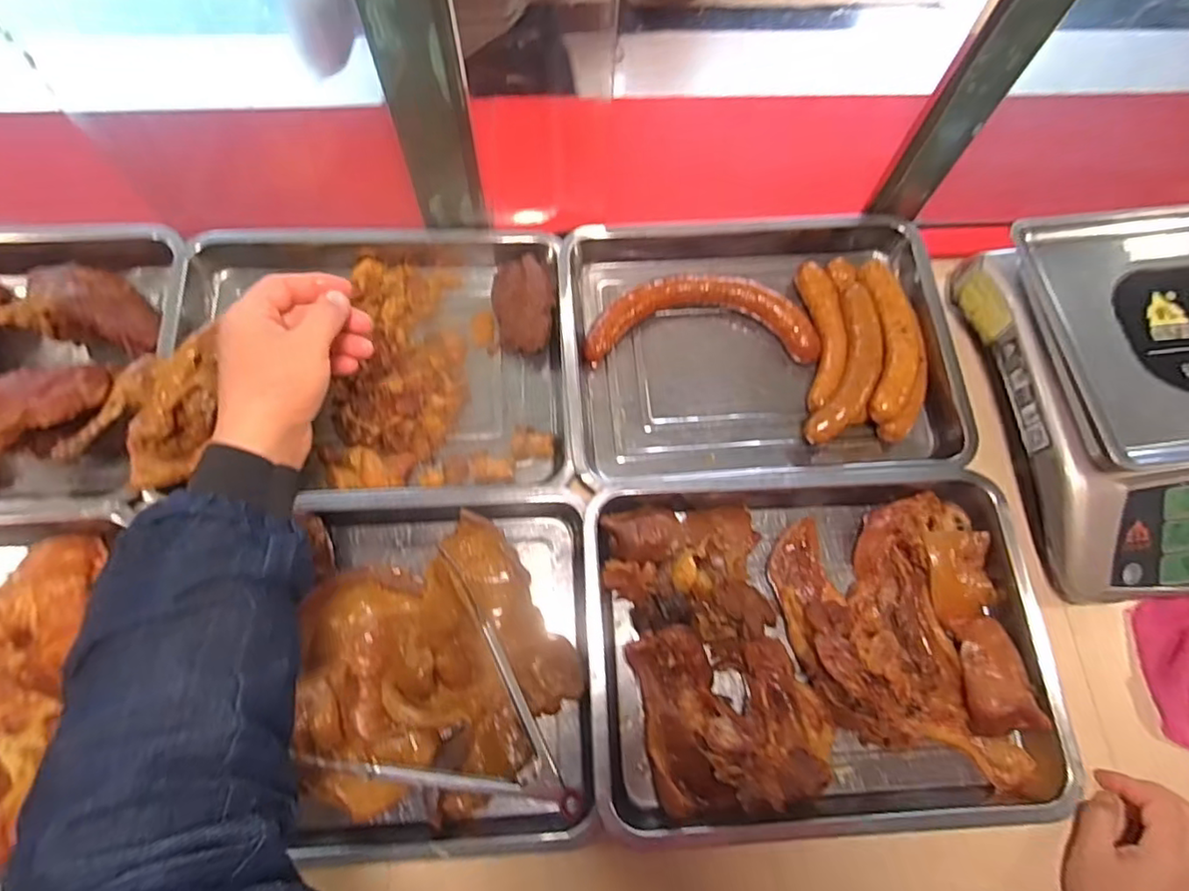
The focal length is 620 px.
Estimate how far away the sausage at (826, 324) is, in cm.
62.8
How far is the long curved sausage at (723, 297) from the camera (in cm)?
63.3
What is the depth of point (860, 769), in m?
0.488
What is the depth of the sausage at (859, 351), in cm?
60.7
